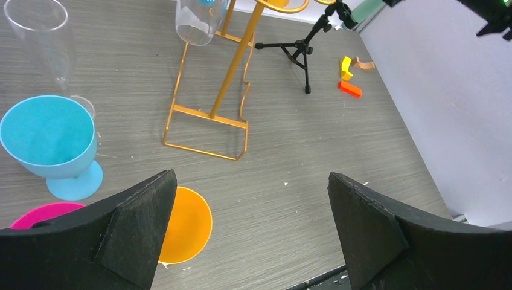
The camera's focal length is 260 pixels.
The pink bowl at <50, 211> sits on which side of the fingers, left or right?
left
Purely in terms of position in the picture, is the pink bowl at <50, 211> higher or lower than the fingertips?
lower
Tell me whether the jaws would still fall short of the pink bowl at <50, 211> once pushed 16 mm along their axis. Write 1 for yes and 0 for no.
1
